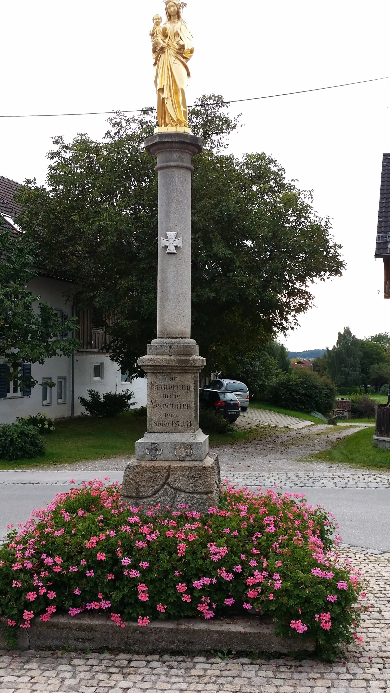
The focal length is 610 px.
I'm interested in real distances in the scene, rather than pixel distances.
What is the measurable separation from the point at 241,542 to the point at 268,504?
1.33 metres

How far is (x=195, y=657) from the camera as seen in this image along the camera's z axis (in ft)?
15.0

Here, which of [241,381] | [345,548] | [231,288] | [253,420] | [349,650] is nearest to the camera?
[349,650]

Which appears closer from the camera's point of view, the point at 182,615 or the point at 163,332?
the point at 182,615

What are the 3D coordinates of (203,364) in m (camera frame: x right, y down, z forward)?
(0.09, 0.19, 6.49)

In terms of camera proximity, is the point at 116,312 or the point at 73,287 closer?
the point at 116,312

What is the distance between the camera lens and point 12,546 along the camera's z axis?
5272 millimetres

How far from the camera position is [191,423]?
6280 millimetres

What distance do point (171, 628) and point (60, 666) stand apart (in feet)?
2.80

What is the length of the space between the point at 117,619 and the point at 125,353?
16939 millimetres

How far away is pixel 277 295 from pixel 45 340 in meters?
7.05

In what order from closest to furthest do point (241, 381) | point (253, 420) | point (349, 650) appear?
point (349, 650) < point (253, 420) < point (241, 381)

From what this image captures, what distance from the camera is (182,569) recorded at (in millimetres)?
4884

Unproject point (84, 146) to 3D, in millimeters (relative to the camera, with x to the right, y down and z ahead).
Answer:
(-3474, -6289, 19327)

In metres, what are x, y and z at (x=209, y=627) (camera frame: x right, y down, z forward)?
(0.11, 2.13, 4.66)

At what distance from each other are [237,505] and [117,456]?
10.7 meters

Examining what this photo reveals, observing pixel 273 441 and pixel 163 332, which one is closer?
pixel 163 332

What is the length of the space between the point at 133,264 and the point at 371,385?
5565cm

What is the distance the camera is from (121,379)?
102 feet

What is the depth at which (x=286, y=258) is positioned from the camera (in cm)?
1810

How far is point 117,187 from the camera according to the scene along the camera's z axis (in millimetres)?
18271

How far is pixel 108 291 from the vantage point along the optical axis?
18733 mm

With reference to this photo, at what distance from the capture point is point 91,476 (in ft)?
42.1
